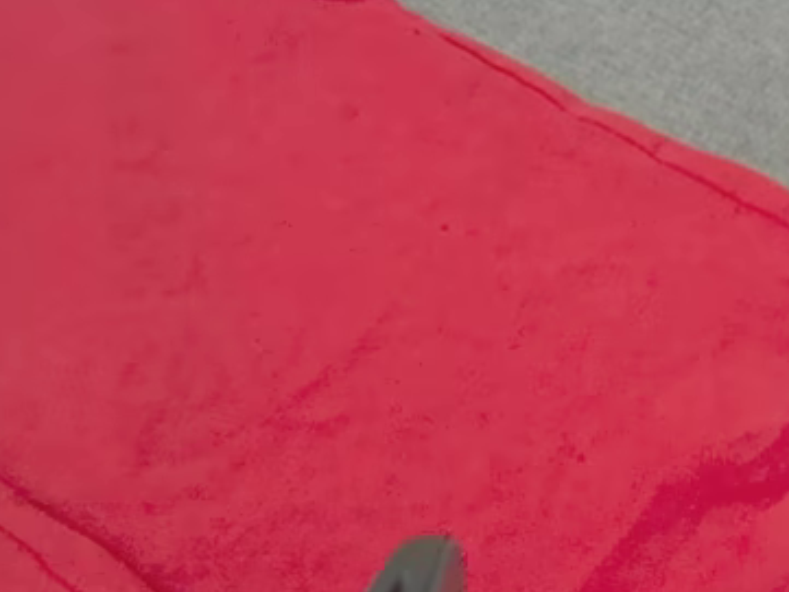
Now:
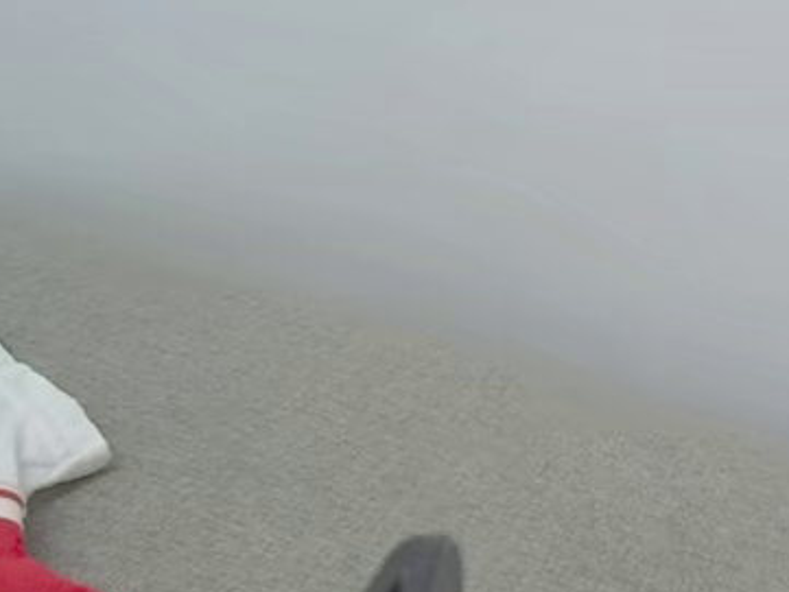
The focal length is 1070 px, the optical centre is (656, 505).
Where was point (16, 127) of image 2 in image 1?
out of view
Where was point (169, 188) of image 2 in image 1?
out of view
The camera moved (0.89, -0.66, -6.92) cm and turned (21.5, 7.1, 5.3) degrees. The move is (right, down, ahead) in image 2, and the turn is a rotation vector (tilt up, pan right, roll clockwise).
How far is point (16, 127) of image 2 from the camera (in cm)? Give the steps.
Same point in image 1: out of view, so can't triangulate
Depth by eye ≈ 75.2 cm
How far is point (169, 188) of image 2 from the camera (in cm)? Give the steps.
Same point in image 1: out of view, so can't triangulate
Depth by eye ≈ 72.8 cm
